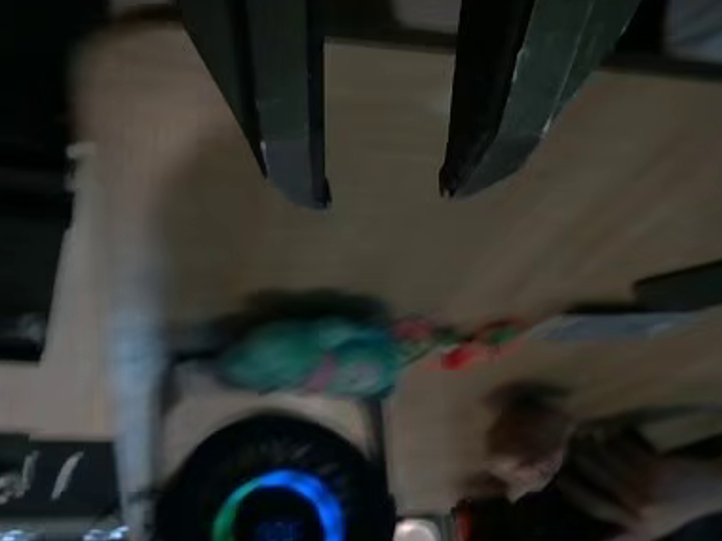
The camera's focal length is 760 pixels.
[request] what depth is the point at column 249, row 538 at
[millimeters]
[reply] 379 millimeters
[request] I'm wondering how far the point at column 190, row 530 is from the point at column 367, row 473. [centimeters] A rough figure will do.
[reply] 9 centimeters
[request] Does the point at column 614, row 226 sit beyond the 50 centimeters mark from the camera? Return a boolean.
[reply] false
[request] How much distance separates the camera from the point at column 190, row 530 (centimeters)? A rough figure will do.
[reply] 36 centimeters
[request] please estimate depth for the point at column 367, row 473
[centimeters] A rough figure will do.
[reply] 39 centimeters
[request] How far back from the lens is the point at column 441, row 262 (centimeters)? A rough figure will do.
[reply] 35 centimeters
